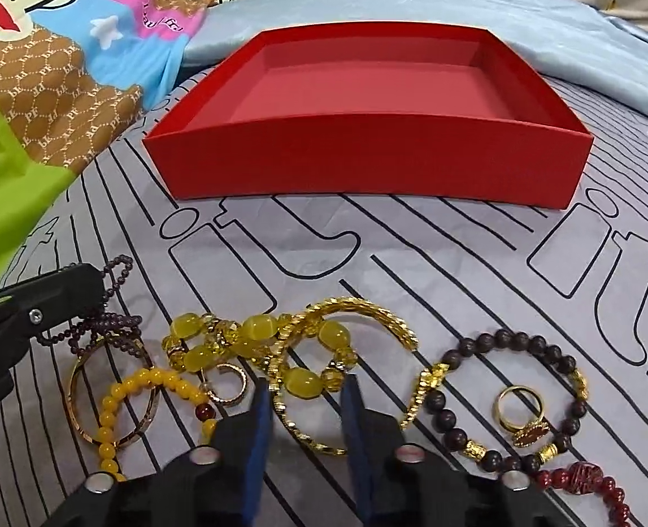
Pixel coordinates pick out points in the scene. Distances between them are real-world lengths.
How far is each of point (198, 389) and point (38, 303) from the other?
0.072m

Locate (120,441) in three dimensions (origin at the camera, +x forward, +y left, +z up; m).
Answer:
(0.116, 0.087, -0.074)

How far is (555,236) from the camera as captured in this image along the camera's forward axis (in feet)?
0.511

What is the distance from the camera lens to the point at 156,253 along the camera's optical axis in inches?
7.29

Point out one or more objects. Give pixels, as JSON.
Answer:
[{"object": "chunky yellow bead bracelet", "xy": [249, 347]}, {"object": "small yellow bead bracelet", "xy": [137, 404]}, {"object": "thin gold hoop", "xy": [103, 392]}, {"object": "red bead bracelet", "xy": [588, 483]}, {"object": "gold ring", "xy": [523, 415]}, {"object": "gold bangle", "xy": [306, 370]}]

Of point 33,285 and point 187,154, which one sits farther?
point 187,154

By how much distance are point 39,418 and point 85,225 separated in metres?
0.147

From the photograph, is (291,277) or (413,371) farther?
(291,277)

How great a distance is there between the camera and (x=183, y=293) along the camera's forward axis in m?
0.164

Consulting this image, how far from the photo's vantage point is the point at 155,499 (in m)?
0.053

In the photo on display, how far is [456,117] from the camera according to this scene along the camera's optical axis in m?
0.140

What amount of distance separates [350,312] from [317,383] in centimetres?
3.4

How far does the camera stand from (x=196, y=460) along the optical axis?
0.068 metres

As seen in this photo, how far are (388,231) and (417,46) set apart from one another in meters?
0.262

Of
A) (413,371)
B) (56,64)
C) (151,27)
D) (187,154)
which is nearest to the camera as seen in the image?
(413,371)

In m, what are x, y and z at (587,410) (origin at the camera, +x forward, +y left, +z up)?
(0.102, -0.107, -0.055)

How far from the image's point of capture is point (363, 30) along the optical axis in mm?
308

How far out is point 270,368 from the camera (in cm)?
13.0
